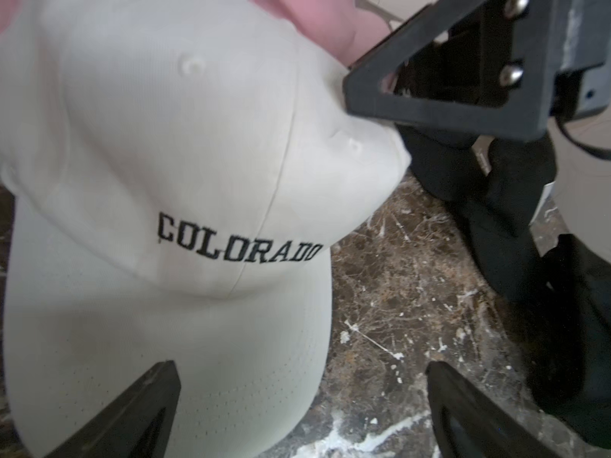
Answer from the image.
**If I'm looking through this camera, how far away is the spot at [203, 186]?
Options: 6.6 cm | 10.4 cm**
10.4 cm

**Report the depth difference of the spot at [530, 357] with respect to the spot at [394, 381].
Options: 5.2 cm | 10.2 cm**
10.2 cm

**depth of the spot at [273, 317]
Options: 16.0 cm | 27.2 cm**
16.0 cm

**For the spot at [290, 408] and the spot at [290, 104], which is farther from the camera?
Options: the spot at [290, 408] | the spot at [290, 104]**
the spot at [290, 408]

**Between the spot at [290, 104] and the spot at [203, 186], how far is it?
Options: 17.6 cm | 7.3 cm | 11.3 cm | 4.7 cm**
4.7 cm

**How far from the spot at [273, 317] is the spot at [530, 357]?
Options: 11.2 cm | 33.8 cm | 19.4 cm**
33.8 cm

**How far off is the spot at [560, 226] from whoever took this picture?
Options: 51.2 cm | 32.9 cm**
51.2 cm

